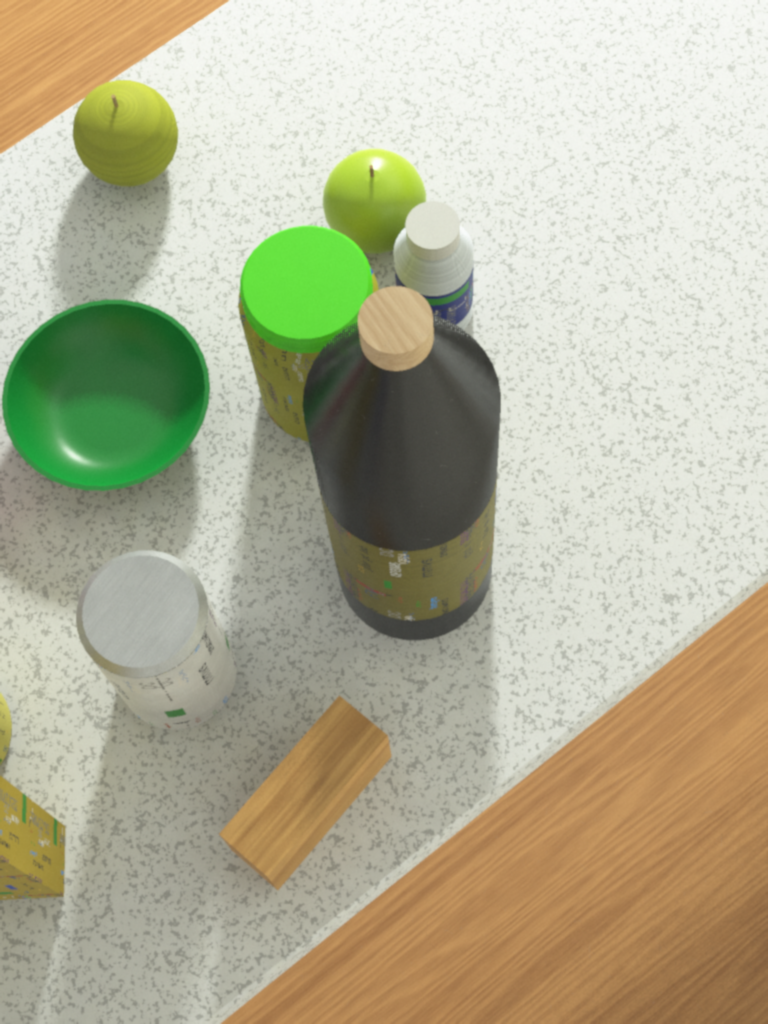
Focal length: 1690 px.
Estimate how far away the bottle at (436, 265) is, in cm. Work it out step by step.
True span: about 4.4 cm
Endpoints: (394, 265), (473, 265)
Apparent span = 473 - 394 = 79 px
Distance = focal length * true span / apparent span = 1690 * 4.4 / 79 = 94.1 cm
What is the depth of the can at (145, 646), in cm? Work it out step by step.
True span: about 6.3 cm
Endpoints: (100, 669), (215, 612)
Apparent span = sqrt((215 - 100)^2 + (669 - 612)^2) = 128 px
Distance = focal length * true span / apparent span = 1690 * 6.3 / 128 = 83.2 cm
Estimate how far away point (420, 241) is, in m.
0.924
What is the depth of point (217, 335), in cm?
102.0
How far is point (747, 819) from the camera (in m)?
1.643
